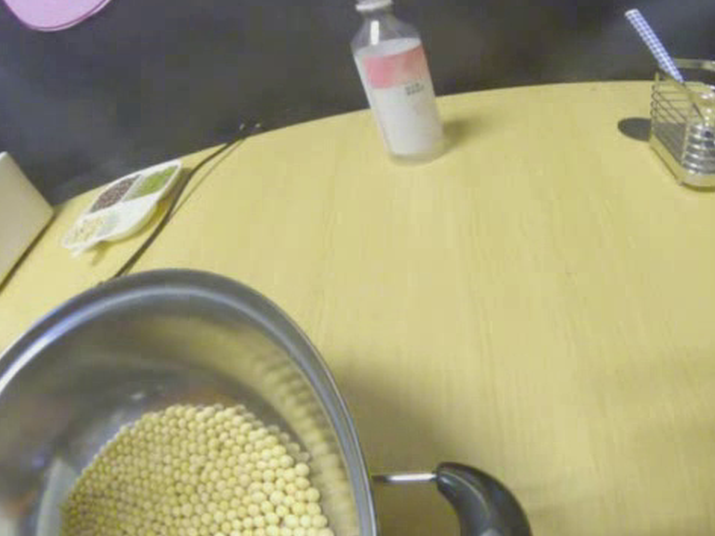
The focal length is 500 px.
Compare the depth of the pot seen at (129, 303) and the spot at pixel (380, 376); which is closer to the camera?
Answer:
the pot seen at (129, 303)
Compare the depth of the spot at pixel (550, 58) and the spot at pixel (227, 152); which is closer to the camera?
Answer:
the spot at pixel (550, 58)
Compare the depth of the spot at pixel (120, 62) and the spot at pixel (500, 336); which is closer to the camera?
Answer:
the spot at pixel (500, 336)
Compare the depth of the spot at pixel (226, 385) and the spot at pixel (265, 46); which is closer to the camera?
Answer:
the spot at pixel (226, 385)
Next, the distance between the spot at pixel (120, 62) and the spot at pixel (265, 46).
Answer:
about 223 mm
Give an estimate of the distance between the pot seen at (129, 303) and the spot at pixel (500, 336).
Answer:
about 215 mm
